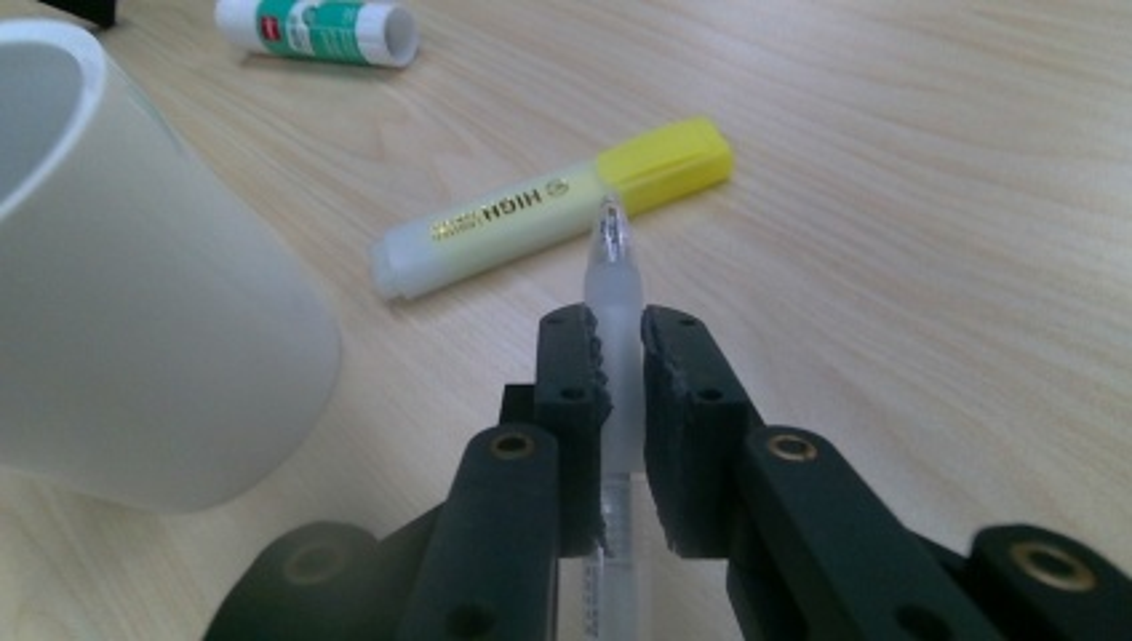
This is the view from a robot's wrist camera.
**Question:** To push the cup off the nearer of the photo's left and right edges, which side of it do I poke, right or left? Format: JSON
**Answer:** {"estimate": "right"}

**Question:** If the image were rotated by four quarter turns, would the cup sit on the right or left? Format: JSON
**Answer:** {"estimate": "left"}

